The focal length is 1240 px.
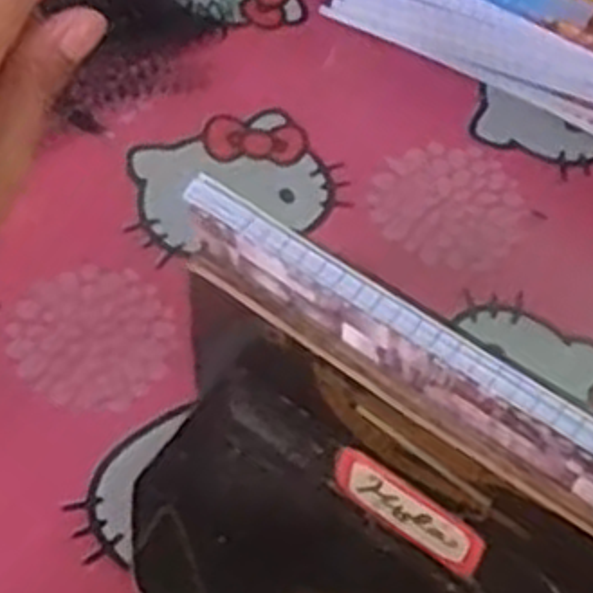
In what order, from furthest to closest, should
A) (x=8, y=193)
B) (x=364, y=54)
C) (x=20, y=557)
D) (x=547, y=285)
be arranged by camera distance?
(x=364, y=54) > (x=547, y=285) > (x=20, y=557) > (x=8, y=193)

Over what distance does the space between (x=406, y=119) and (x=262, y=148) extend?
6.8 cm

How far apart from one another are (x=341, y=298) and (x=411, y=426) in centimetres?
5.0

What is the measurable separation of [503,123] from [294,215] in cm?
10.7

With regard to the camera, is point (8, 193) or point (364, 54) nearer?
point (8, 193)

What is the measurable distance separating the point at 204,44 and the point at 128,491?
217mm

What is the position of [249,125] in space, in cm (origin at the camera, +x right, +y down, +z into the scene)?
(-2.1, -7.8, 56.1)

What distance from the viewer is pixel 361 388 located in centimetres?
37.7

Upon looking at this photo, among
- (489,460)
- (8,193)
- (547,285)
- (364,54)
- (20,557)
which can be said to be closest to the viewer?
(489,460)

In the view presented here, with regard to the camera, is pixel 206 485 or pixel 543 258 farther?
pixel 543 258

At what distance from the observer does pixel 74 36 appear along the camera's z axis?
397 mm

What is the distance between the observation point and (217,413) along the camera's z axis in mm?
489

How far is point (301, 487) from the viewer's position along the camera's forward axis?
0.48m

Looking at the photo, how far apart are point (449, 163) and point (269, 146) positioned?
0.267 ft

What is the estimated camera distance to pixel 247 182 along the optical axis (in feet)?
1.79

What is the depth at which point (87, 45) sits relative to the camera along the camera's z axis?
1.317 ft

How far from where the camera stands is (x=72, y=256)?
0.53m

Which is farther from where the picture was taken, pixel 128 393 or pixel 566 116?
pixel 566 116

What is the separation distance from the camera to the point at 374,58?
22.93 inches

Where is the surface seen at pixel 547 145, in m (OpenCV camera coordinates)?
(0.113, -0.068, 0.559)

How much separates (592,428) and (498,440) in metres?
0.04

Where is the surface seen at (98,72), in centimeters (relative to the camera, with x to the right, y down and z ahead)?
(-9.1, -10.3, 56.4)

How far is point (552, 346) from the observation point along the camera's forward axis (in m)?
0.51
